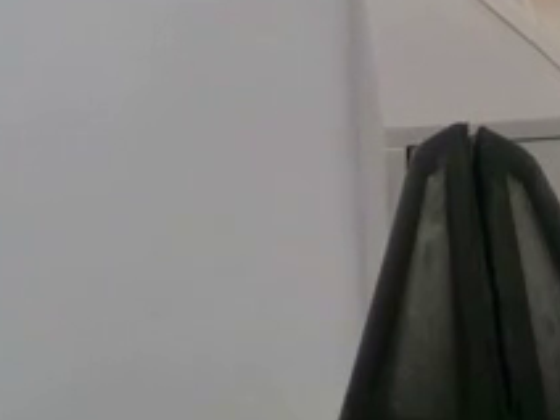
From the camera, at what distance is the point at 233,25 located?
56.7cm

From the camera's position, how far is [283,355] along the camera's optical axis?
2.445 ft

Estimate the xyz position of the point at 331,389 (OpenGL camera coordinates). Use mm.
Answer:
(48, -161, -773)

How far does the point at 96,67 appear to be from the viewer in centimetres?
58.4

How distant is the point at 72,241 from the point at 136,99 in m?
0.134

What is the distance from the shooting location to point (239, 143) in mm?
620

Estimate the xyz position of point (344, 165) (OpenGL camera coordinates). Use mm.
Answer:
(49, 33, -628)

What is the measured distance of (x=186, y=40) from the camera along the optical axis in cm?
57.5

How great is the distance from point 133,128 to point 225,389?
10.70 inches

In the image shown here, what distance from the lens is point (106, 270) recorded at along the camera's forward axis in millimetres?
686

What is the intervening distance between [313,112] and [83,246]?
0.207 m

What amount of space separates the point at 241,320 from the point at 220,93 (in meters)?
0.210

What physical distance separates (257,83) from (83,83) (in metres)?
0.115

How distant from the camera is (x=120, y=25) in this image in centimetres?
56.7

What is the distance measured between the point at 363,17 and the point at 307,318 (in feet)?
1.186

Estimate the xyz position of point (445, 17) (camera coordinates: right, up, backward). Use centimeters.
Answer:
(7.6, 8.9, -38.5)

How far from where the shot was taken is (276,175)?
2.084 ft

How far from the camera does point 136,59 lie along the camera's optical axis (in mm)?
582
